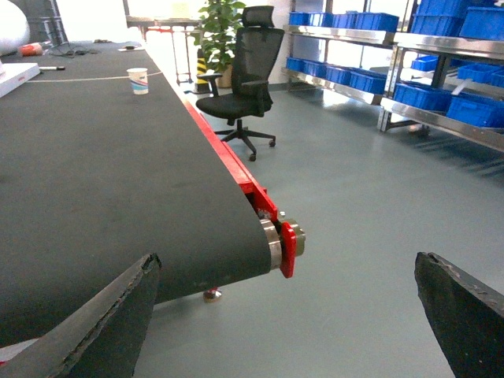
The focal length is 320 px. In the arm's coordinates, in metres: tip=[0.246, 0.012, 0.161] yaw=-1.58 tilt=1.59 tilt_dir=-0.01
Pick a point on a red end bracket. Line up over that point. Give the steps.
Red end bracket: at (289, 248)
Going straight down, the gripper lands: below the picture
Gap right in the picture ≈ 0.039 m
Gap up in the picture ≈ 0.316 m
Picture right, in the arm's axes = (cos(yaw), sin(yaw)) = (cos(-1.58), sin(-1.58)) = (-0.009, -1.000)
Picture up, in the arm's axes = (-sin(yaw), cos(yaw)) = (1.000, -0.009)
Move = gap right × picture right + gap up × picture up = 0.039 × (-0.009, -1.000) + 0.316 × (1.000, -0.009) = (0.316, -0.042) m
Goal = tip + move = (0.246, 0.012) + (0.316, -0.042) = (0.562, -0.030) m
Distance to move = √(0.316² + (-0.042)²) = 0.319 m
Lined up to begin with (within 0.02 m)? 0.319 ≥ 0.02, so no
